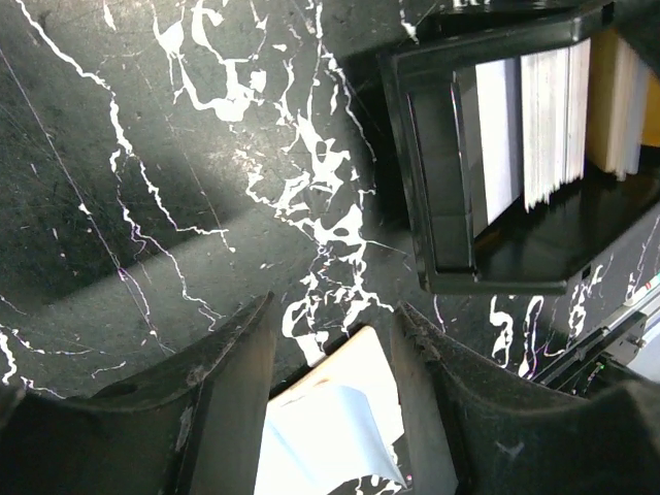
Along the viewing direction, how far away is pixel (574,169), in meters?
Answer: 0.242 m
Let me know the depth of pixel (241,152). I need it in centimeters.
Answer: 18.0 cm
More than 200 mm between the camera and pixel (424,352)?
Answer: no
